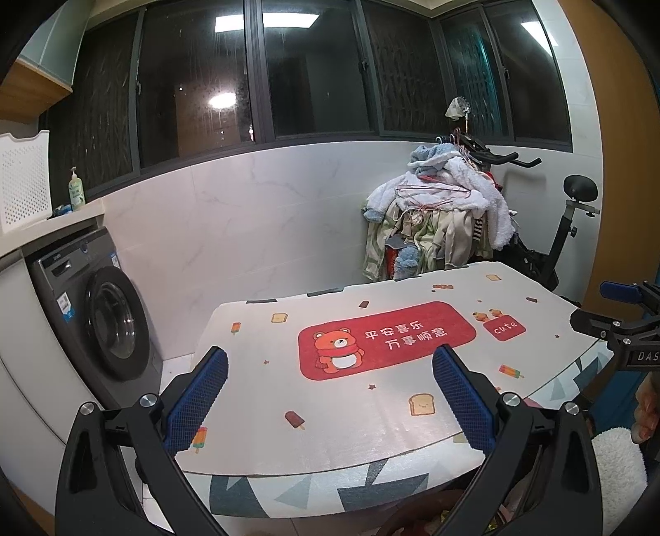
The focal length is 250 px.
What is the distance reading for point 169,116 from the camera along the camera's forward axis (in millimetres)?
994

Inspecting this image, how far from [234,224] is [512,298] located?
119.4cm

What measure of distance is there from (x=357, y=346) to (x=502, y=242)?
0.885 m

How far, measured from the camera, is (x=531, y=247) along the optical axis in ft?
4.041

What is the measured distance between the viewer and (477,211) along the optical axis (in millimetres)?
903

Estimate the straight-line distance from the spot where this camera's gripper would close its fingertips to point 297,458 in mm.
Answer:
281

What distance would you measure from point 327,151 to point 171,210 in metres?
0.851

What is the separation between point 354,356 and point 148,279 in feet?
3.784

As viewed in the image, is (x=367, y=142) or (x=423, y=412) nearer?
(x=423, y=412)

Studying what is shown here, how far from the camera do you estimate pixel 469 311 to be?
55.8 cm

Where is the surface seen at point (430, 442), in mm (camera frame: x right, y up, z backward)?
(145, -240, -282)

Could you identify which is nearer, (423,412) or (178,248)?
(423,412)

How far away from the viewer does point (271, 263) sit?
132.2cm

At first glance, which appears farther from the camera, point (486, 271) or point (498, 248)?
point (498, 248)

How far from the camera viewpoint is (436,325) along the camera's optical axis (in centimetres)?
53.3

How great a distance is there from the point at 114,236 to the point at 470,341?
4.890ft

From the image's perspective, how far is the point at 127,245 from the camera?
97.6 cm

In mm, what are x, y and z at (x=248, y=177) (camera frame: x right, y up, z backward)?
(-389, 470, -1134)

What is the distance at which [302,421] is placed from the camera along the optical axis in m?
0.351

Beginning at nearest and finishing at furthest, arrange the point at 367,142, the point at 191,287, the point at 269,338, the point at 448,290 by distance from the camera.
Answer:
the point at 269,338 < the point at 448,290 < the point at 191,287 < the point at 367,142

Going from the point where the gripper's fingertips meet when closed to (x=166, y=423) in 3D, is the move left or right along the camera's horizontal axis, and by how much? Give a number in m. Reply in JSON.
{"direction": "left", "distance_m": 0.052}

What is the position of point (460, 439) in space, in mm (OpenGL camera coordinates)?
(192, -240, -273)

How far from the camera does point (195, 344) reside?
1290 millimetres

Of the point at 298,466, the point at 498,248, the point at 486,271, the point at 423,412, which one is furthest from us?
the point at 498,248

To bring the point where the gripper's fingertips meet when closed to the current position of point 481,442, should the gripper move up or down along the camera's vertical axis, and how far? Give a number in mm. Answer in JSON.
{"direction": "down", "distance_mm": 21}

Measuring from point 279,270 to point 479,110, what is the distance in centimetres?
199.2

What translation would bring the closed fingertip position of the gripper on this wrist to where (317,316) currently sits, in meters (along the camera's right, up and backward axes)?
(-0.028, -0.073, -0.508)
